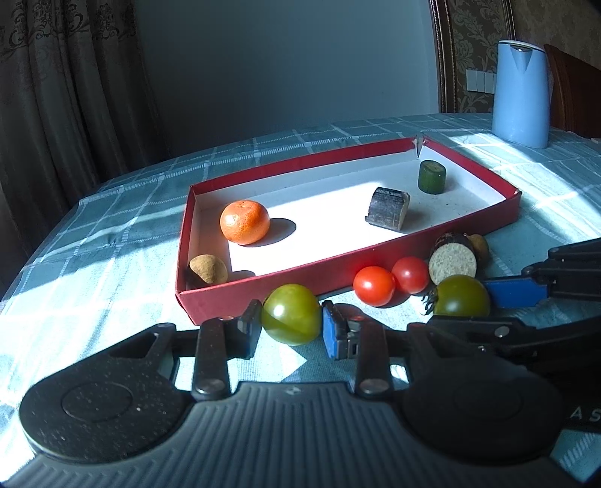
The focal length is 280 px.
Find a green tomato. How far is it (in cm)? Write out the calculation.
Location: (291, 315)
Opposite edges: (291, 284), (291, 345)
Span in the image = 345 - 284 = 61 px
Real span ≈ 3.2 cm
Depth = focal length × real span / span in the image = 280 × 3.2 / 61 = 14.7 cm
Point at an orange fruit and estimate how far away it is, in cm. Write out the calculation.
Location: (245, 219)
Opposite edges: (221, 228), (268, 216)
Span in the image = √((268 - 221)² + (228 - 216)²) = 49 px
Real span ≈ 4.3 cm
Depth = focal length × real span / span in the image = 280 × 4.3 / 49 = 24.6 cm
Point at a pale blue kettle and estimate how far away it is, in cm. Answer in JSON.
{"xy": [512, 100], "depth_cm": 39.7}
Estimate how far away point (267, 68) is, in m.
0.993
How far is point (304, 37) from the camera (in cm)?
90.3
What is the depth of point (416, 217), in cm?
25.5
